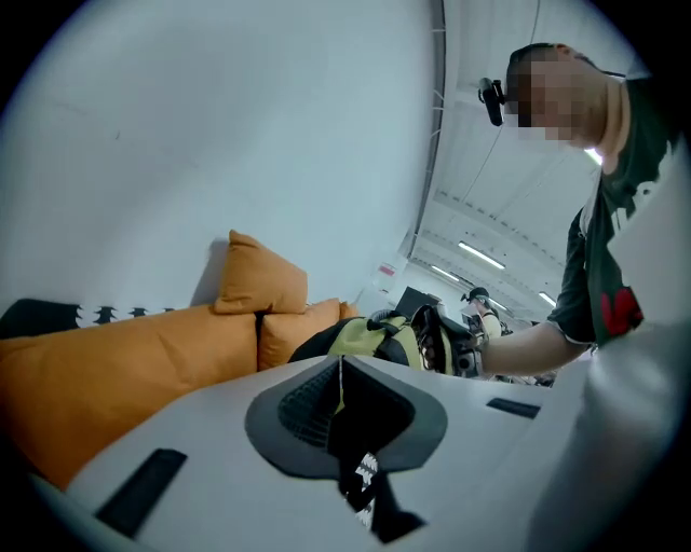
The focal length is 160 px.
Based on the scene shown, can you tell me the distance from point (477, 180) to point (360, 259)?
216.2 centimetres

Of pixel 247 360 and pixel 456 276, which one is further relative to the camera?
pixel 456 276

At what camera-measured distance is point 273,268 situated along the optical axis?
1.167 feet

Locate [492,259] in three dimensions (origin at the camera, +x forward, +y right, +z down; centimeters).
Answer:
(260.4, 302.9, -33.3)

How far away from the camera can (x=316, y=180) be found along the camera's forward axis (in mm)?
490

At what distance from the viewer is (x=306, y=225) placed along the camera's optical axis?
21.80 inches

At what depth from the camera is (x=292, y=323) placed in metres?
0.415

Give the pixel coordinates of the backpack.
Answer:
(373, 337)

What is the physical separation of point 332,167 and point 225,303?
53.4 cm

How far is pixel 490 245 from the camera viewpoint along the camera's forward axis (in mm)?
2725

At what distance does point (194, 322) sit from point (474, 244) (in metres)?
4.387

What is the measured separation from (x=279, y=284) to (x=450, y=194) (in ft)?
10.277

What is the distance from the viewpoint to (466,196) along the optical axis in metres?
2.120

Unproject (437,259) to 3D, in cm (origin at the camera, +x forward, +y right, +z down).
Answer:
(473.3, 301.3, -52.3)

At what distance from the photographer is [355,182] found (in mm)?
702

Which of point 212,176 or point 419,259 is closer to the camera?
point 212,176

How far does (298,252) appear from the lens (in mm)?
584

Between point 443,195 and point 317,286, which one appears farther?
point 443,195
